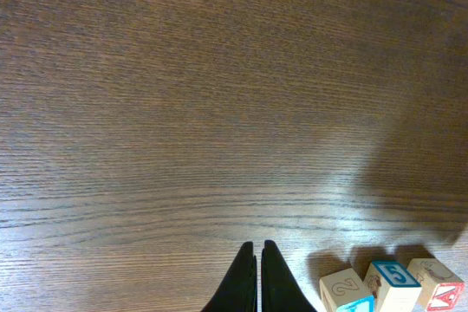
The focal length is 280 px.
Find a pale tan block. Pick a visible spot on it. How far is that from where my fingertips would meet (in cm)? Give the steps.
Where the fingertips would meet: at (258, 256), depth ≈ 9.5 cm
Pale tan block: at (344, 290), depth ≈ 21.8 cm
Forward = object depth - fingertip depth = 21.8 - 9.5 = 12.3 cm
Right of the fingertips ≈ 6.5 cm
Down from the fingertips ≈ 7.1 cm
Total distance = √(forward² + right² + down²) = √(12.3² + 6.5² + 7.1²) = 15.6 cm
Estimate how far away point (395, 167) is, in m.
0.21
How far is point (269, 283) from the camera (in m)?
0.07
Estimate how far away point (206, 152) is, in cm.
17.7
